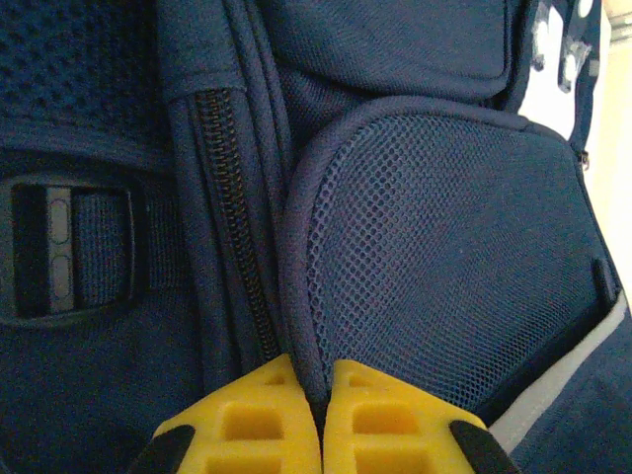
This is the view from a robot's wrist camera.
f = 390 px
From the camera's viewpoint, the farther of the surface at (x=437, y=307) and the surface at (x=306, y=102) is the surface at (x=437, y=307).
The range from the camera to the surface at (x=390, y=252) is 10.9 centimetres.
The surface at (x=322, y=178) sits 9.0 centimetres from the camera.
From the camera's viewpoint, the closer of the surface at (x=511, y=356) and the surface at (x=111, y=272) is the surface at (x=111, y=272).
